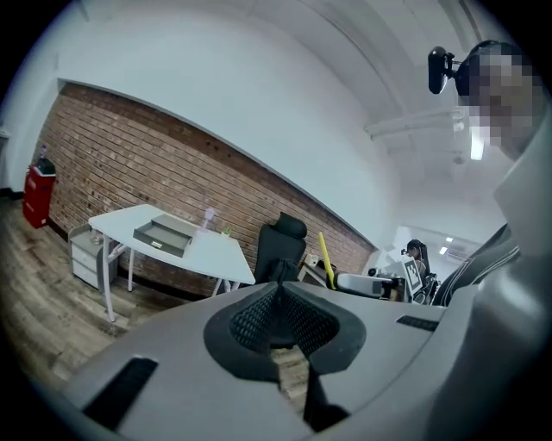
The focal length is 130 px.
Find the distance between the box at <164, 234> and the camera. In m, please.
0.507 meters
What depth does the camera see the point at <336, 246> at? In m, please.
1.730 meters
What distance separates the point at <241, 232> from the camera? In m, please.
1.119 meters
